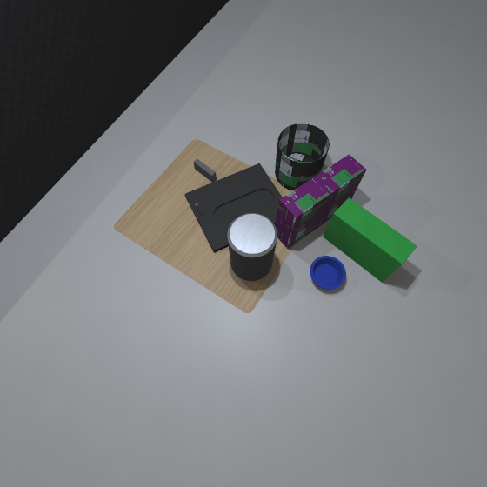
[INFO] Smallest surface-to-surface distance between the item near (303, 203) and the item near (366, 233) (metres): 0.012
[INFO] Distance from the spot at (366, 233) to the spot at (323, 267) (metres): 0.099
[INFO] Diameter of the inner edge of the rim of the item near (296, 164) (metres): 0.089
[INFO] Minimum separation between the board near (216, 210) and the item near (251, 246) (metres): 0.009
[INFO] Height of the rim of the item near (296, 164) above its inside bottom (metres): 0.079
